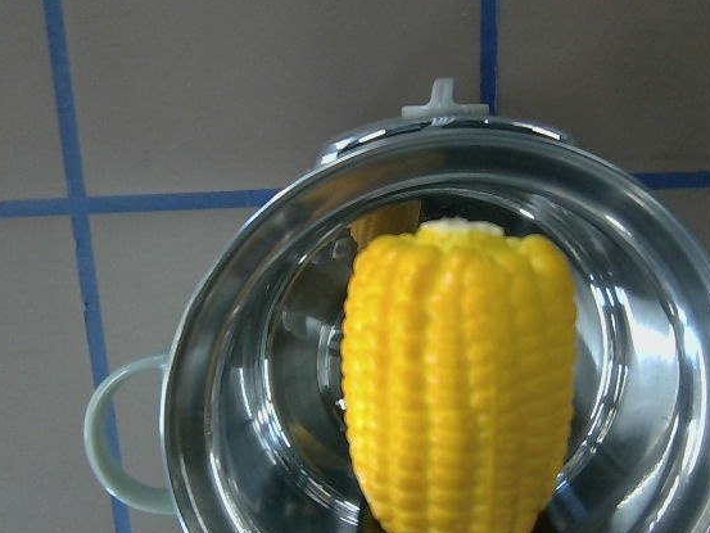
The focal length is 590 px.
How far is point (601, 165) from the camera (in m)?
0.224
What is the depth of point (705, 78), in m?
0.345
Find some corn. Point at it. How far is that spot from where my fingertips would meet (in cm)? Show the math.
Where the fingertips would meet: at (447, 517), depth ≈ 16.0 cm
Corn: at (458, 340), depth ≈ 11.3 cm
Ahead = object depth − fingertip depth = 11.3 − 16.0 = -4.7 cm
Right of the fingertips ≈ -0.1 cm
Down from the fingertips ≈ -5.1 cm
Straight-line distance = √(ahead² + right² + down²) = √((-4.7)² + (-0.1)² + (-5.1)²) = 6.9 cm
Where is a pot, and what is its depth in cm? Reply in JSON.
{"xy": [242, 507], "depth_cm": 25.8}
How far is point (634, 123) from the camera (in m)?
0.348
